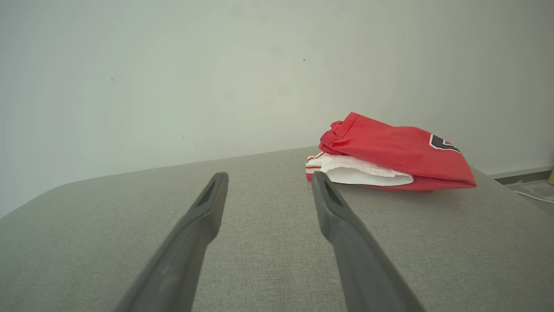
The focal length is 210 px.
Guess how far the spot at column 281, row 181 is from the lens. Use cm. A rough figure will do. 39 cm
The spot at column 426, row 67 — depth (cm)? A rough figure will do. 60 cm
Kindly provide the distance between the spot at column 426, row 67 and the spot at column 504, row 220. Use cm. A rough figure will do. 53 cm
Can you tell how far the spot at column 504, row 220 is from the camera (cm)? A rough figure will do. 24 cm
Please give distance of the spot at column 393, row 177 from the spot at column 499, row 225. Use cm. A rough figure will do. 13 cm
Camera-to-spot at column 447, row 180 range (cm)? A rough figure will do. 26 cm
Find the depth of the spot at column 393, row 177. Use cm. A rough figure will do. 29 cm
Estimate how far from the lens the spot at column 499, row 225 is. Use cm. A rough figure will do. 23 cm
